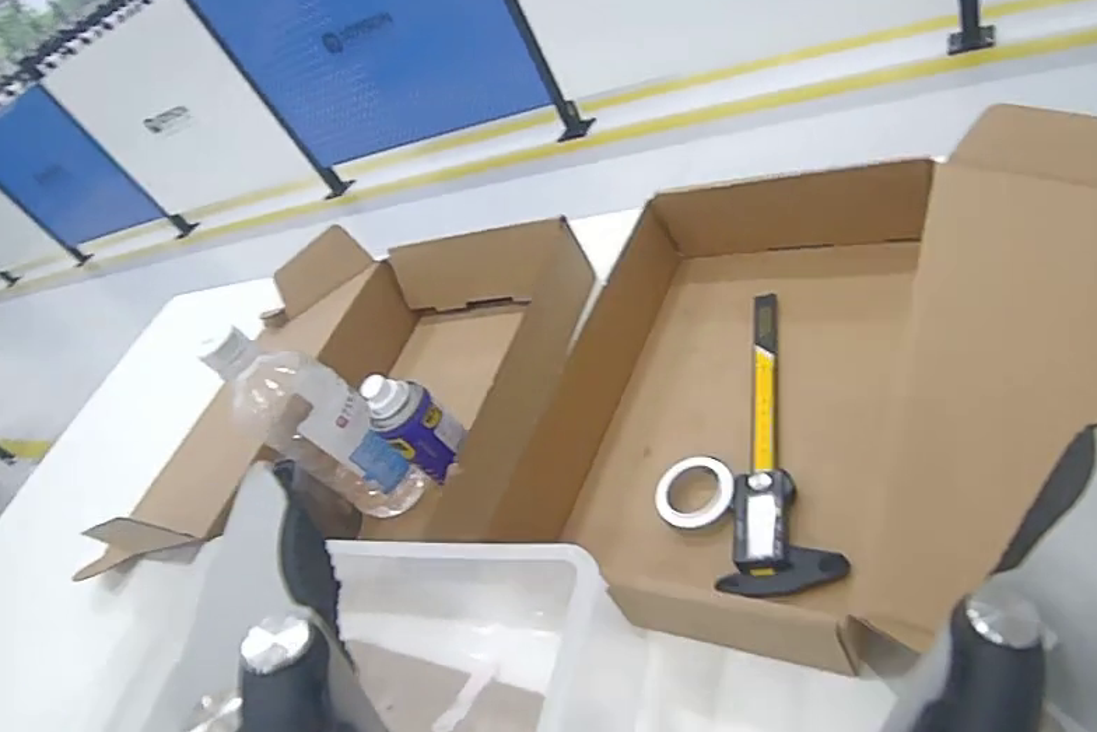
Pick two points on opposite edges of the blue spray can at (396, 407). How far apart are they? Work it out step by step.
Physical span ≈ 8.0 cm
Endpoints: (365, 379), (455, 458)
Span in the image = √((455 − 365)² + (458 − 379)²) = 120 px
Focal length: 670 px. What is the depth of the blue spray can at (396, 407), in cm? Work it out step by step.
Depth = focal length × physical span ÷ span in the image = 670 × 8.0 ÷ 120 = 44.7 cm
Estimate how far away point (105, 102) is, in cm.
352.2
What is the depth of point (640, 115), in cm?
263.9
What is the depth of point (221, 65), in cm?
312.0
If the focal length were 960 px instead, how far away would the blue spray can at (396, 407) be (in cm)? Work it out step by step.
Depth = focal length × physical span ÷ span in the image = 960 × 8.0 ÷ 120 = 64.0 cm
